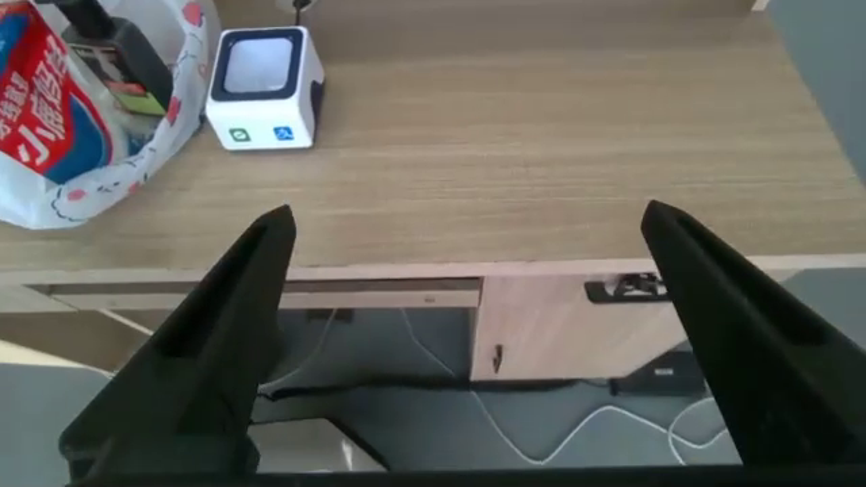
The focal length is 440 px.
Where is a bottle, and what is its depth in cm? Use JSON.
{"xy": [103, 38], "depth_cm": 41.8}
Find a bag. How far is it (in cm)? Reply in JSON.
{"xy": [73, 188], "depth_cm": 40.3}
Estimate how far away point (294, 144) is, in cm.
44.4
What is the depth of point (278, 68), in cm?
42.9
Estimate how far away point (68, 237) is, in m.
0.407
